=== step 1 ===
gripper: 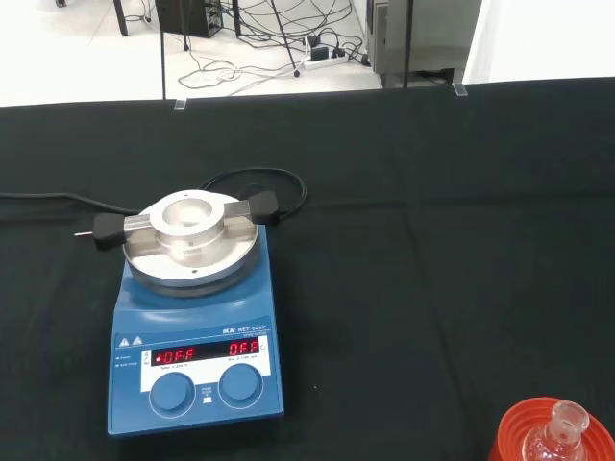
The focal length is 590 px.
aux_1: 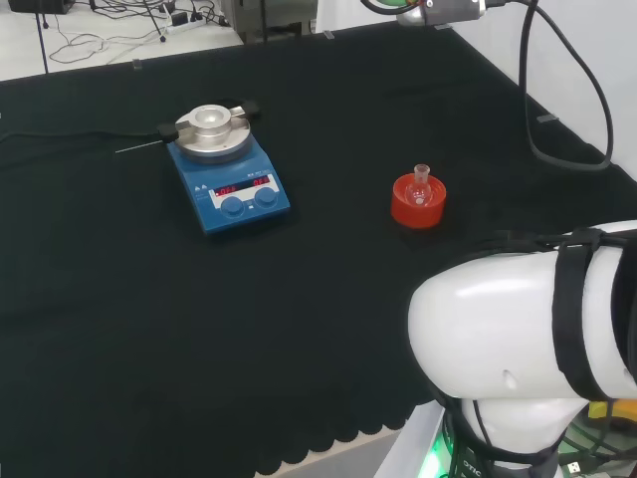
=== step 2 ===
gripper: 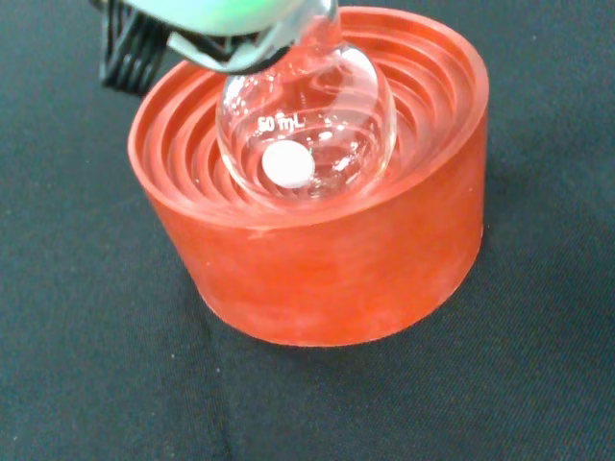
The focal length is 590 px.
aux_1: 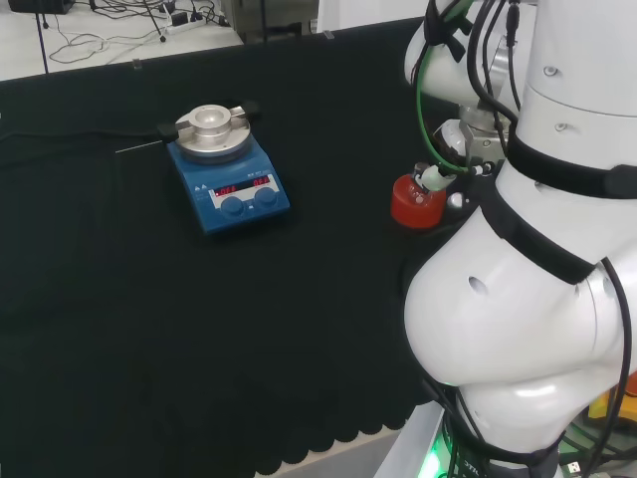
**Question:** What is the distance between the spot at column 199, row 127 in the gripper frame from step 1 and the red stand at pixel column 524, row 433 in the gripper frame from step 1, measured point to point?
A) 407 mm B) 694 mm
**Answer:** B) 694 mm

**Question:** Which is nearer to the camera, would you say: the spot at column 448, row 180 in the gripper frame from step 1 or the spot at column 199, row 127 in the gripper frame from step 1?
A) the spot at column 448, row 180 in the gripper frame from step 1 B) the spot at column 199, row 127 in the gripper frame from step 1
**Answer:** A) the spot at column 448, row 180 in the gripper frame from step 1

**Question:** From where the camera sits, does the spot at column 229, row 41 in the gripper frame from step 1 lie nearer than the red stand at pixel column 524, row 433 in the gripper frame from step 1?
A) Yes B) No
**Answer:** B) No

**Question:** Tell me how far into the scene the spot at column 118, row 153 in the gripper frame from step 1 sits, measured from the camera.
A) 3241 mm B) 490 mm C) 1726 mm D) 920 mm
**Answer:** D) 920 mm

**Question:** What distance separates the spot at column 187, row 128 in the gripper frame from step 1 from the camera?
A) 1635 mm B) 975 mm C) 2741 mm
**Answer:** B) 975 mm

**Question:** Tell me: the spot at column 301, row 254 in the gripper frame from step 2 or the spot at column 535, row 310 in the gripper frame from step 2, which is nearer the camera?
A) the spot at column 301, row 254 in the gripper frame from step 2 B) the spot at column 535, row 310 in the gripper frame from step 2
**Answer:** A) the spot at column 301, row 254 in the gripper frame from step 2

